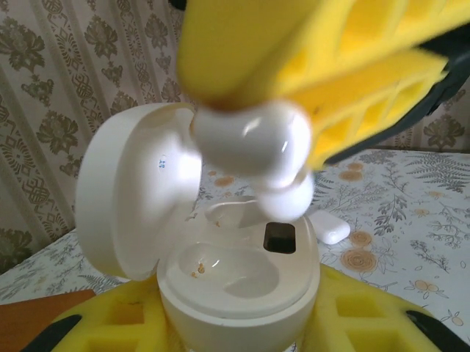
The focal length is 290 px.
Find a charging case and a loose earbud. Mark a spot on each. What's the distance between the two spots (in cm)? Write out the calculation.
Charging case: pixel (235, 282), depth: about 6.3 cm
Loose earbud: pixel (329, 229), depth: about 36.1 cm
Difference in the image plane: about 12.4 cm
Depth difference = 36.1 - 6.3 = 29.8 cm
Total distance = sqrt(difference in the image plane^2 + depth difference^2) = sqrt(12.4^2 + 29.8^2) = 32.3 cm
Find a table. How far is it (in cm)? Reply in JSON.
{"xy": [411, 221], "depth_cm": 38.0}
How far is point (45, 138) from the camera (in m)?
0.460
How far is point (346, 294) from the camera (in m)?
0.067
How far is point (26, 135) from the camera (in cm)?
43.7
